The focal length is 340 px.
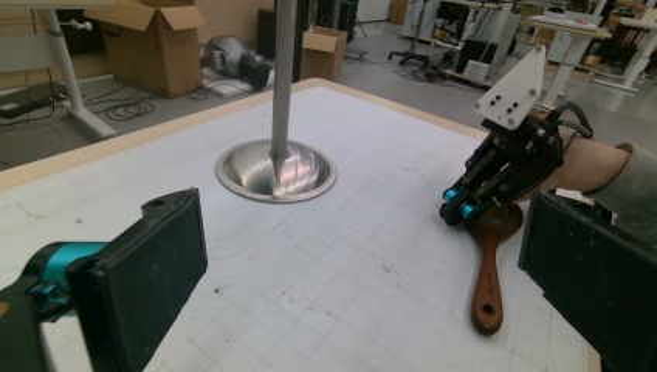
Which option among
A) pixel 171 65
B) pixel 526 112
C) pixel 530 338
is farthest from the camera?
pixel 171 65

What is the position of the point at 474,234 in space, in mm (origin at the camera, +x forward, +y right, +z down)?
(360, 157, 52)

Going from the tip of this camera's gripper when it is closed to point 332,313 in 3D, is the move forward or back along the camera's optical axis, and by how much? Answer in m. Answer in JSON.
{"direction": "forward", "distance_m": 0.147}

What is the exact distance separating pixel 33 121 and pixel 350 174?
6.521 ft

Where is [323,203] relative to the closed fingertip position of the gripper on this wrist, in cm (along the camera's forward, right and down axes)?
(26.3, -1.6, 1.2)

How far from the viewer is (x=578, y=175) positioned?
0.345 m

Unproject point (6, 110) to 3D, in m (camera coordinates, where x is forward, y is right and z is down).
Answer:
(1.656, -1.594, -0.372)

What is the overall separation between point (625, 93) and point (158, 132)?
504.8 centimetres

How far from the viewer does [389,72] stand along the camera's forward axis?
3316mm

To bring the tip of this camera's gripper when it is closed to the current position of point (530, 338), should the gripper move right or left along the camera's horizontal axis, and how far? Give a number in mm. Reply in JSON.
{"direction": "right", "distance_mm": 151}

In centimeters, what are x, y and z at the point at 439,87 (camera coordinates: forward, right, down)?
(310.5, 102.1, -91.1)

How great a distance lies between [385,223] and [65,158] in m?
0.373

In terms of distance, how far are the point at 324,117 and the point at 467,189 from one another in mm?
301

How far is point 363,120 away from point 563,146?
0.320 meters

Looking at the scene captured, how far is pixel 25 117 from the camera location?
66.90 inches

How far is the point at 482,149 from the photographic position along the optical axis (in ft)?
1.201

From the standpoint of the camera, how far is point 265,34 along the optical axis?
2.908m

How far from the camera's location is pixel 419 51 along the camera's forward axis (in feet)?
12.966

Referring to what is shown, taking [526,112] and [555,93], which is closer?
[526,112]

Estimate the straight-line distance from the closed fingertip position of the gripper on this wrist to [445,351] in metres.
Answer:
0.192

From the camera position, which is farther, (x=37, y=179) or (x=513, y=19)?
(x=513, y=19)

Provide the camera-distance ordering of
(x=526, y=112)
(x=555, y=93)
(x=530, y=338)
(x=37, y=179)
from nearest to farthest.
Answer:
(x=530, y=338)
(x=526, y=112)
(x=37, y=179)
(x=555, y=93)

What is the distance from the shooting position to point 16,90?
184.0cm

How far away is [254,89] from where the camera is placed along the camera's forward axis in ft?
7.826

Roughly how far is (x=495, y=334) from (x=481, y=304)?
2.4 cm

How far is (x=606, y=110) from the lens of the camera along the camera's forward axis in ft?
10.553

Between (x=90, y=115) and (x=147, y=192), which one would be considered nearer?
(x=147, y=192)
